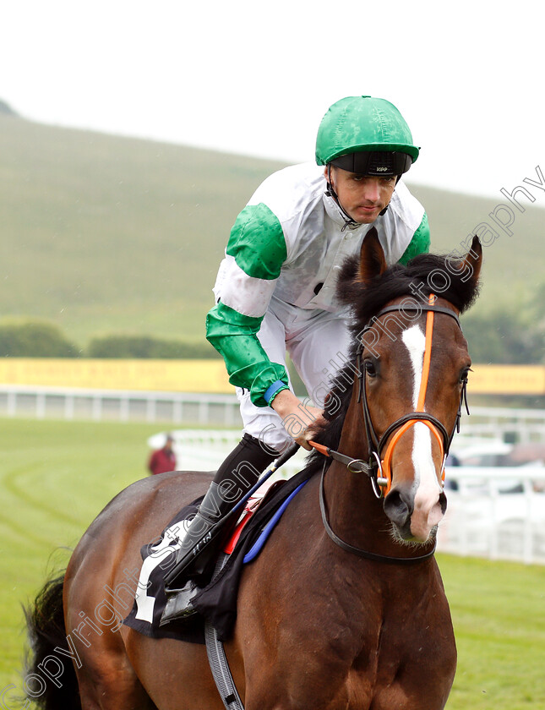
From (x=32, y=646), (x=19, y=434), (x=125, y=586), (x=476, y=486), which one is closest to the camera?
(x=125, y=586)

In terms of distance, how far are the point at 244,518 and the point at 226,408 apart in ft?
180

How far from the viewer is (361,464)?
16.4 feet

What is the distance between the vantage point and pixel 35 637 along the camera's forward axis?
907 cm

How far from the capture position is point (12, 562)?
23.0m

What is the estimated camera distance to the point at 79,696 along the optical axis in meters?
8.77

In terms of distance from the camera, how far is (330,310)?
703 centimetres

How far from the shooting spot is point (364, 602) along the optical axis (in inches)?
202

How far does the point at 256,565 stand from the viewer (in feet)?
19.1

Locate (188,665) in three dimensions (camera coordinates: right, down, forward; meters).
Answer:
(-0.32, 1.19, 6.47)

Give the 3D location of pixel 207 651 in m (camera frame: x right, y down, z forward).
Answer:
(-0.24, 1.08, 6.16)

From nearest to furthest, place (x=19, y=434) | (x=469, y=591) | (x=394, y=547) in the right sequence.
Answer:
1. (x=394, y=547)
2. (x=469, y=591)
3. (x=19, y=434)

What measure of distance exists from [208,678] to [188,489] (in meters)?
1.98

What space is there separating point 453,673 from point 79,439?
170 ft

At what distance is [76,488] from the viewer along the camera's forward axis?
40250 millimetres

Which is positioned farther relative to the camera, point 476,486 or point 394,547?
point 476,486

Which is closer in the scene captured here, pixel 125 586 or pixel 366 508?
pixel 366 508

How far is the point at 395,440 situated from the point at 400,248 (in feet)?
6.98

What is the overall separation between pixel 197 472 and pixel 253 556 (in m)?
3.08

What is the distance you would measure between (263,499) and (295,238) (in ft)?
3.16

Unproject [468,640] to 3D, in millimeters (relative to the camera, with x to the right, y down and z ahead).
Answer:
(1749, 2544, 15062)

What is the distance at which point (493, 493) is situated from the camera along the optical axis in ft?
66.8

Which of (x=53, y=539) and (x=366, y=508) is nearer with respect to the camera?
(x=366, y=508)
